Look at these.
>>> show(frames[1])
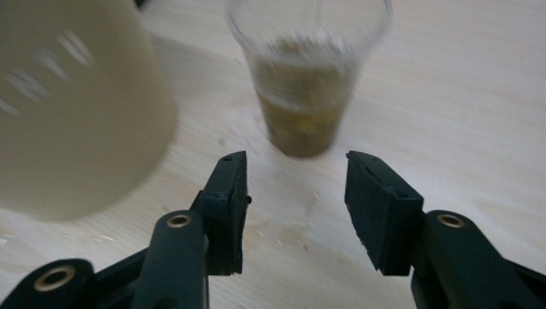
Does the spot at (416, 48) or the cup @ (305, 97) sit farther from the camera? the spot at (416, 48)
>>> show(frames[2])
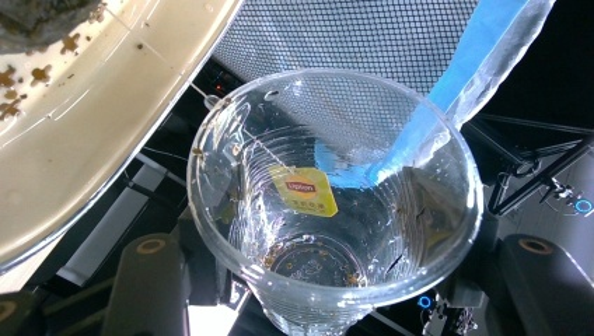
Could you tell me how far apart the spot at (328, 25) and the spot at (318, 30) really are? approx. 0.3 in
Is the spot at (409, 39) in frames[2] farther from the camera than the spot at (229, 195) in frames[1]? yes
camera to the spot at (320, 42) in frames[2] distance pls approx. 8.7 in
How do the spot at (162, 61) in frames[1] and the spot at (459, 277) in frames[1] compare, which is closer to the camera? the spot at (459, 277) in frames[1]
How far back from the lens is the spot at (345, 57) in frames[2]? approx. 8.6 in
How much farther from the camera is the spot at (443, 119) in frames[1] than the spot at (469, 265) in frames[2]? 4.9 in
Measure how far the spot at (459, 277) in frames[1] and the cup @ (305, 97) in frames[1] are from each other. approx. 3.8 in
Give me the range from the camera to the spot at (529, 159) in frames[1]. approx. 7.1 in
